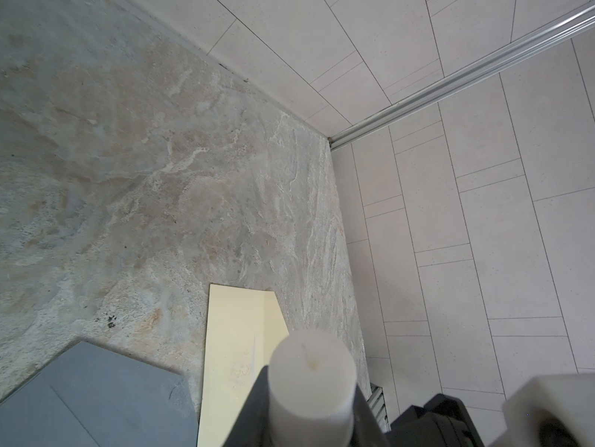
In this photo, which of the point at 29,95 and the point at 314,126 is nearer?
the point at 29,95

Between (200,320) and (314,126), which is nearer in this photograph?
(200,320)

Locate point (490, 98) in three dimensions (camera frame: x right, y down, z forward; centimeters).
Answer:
(46.8, -28.1, 61.6)

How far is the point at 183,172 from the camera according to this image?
36.8 cm

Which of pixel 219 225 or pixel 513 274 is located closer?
pixel 219 225

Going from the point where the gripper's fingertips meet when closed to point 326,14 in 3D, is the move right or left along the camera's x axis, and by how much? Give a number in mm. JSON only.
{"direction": "right", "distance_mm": 50}

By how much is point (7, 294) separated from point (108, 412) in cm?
13.3

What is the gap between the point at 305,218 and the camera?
595 mm

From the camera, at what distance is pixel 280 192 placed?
1.771ft

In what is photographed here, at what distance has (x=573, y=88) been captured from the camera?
1.748ft

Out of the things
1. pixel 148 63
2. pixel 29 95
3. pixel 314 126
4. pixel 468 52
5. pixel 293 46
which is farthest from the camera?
pixel 314 126

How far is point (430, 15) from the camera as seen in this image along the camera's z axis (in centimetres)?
48.0

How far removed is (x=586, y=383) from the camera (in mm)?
70

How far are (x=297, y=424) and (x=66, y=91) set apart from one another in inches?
14.91

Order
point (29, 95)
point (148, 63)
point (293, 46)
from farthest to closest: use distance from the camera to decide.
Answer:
point (293, 46), point (148, 63), point (29, 95)

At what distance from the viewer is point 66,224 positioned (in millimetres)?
251

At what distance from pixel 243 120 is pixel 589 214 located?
28.49 inches

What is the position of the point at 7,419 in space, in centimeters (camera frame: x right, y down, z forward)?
(-22.9, 14.4, 19.0)

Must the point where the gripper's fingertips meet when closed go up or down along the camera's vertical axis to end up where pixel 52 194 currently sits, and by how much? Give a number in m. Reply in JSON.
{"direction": "up", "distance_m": 0.083}

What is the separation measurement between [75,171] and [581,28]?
90.5 centimetres

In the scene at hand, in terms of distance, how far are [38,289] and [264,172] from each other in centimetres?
36.7

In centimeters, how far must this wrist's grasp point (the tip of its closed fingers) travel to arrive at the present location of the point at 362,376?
67.4

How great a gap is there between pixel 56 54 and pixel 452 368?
0.91m

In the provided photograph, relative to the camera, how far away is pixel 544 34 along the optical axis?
54.6cm

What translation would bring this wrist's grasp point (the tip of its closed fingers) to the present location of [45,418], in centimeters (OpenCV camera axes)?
(-21.4, 9.8, 11.3)

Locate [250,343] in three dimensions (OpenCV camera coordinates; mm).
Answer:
(-75, 178, 386)

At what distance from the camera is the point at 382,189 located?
76.2 cm
